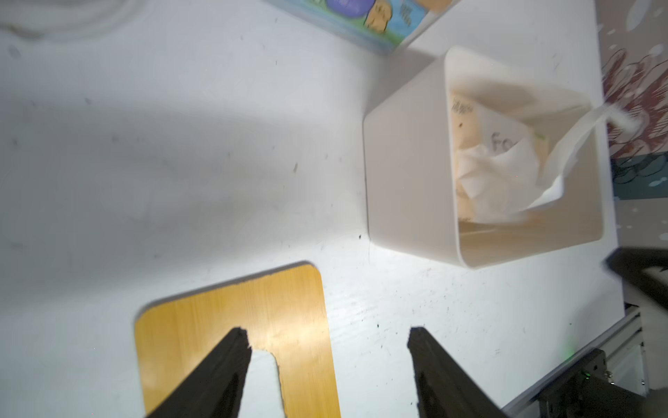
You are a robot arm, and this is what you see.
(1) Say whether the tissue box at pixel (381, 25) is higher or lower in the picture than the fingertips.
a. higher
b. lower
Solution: a.
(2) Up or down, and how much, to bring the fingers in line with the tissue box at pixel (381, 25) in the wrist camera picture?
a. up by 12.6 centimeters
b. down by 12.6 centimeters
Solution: a.
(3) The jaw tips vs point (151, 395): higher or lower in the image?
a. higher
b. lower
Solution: a.
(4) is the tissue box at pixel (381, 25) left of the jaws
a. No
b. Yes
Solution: a.
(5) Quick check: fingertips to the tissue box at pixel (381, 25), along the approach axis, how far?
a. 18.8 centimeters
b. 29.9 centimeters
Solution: a.
